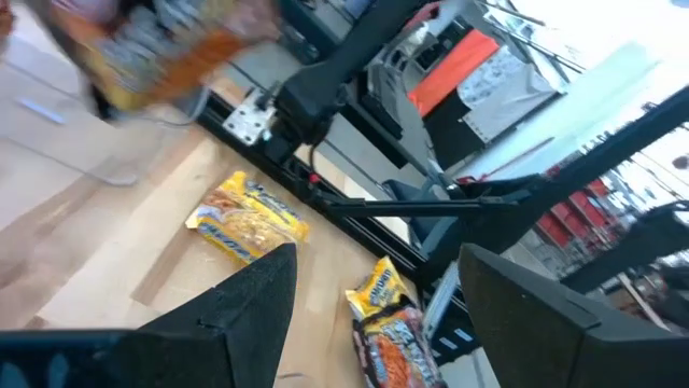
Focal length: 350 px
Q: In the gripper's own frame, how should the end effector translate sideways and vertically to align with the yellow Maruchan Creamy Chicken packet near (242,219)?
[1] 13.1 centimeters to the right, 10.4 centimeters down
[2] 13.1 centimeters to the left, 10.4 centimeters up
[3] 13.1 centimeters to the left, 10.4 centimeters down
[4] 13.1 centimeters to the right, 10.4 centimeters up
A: 3
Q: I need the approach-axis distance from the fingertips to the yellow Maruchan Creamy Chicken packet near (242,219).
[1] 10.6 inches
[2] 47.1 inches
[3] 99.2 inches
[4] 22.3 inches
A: 1
